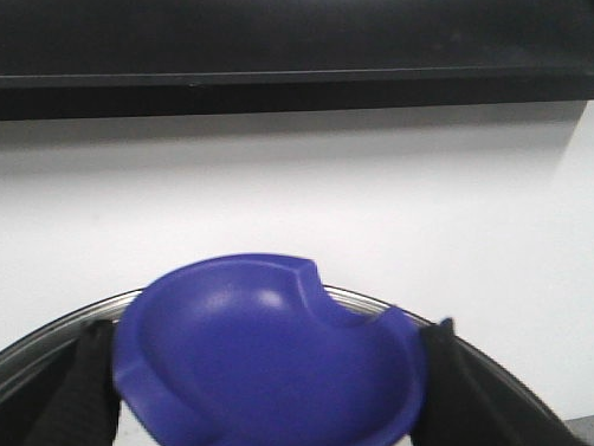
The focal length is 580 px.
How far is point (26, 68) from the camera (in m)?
0.287
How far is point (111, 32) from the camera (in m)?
0.304
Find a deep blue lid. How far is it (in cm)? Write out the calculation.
Location: (263, 382)
Opposite edges: (114, 368), (424, 368)
Size in the image = 424 - 114 = 310 px
Actual size: about 5.5 cm
Distance = focal length * actual size / size in the image = 580 * 5.5 / 310 = 10.3 cm
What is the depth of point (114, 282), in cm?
39.2
